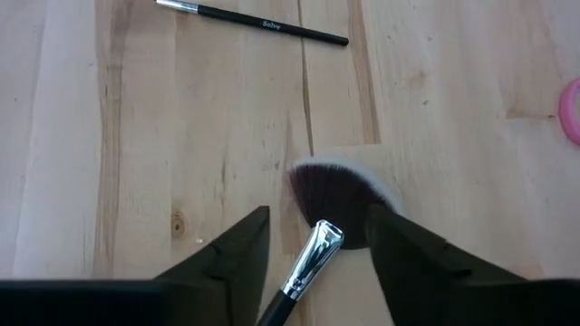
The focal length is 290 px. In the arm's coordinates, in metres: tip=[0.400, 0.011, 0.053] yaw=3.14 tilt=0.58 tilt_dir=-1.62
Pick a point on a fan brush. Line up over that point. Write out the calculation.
Fan brush: at (331, 204)
Where the gripper would land: (307, 222)
Error right in the image ≈ 0.014 m
Error up in the image ≈ 0.011 m
Image right, in the arm's axes = (cos(yaw), sin(yaw)) = (cos(3.14), sin(3.14)) = (-1.000, 0.002)
Image up, in the arm's axes = (-sin(yaw), cos(yaw)) = (-0.002, -1.000)
Move = error right × image right + error up × image up = 0.014 × (-1.000, 0.002) + 0.011 × (-0.002, -1.000) = (-0.014, -0.011) m
Goal = tip + move = (0.400, 0.011) + (-0.014, -0.011) = (0.386, 0.000) m
Distance to move = √((-0.014)² + (-0.011)²) = 0.018 m
Already lined up (within 0.02 m)? 0.018 < 0.02, so yes
